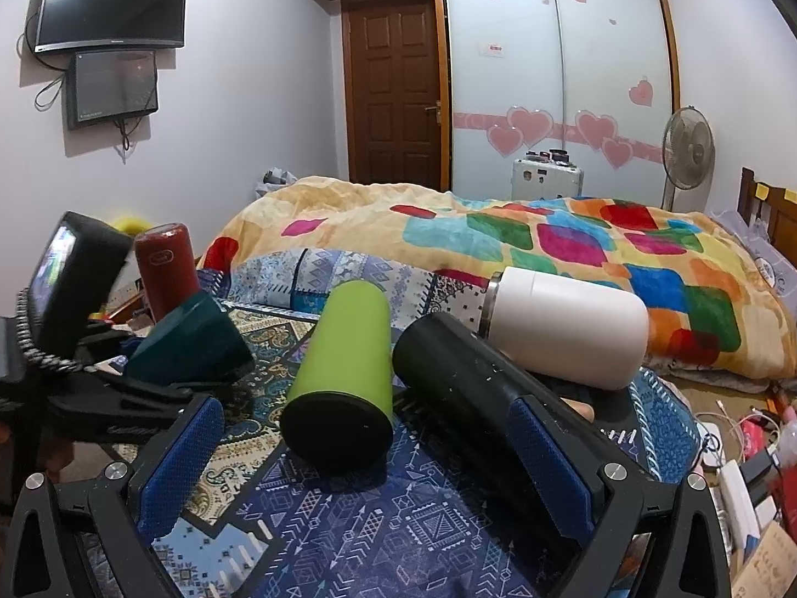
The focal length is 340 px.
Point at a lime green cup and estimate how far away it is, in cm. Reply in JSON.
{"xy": [335, 422], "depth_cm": 17.1}
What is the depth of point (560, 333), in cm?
21.6
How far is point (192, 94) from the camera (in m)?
1.23
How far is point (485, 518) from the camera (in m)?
0.15
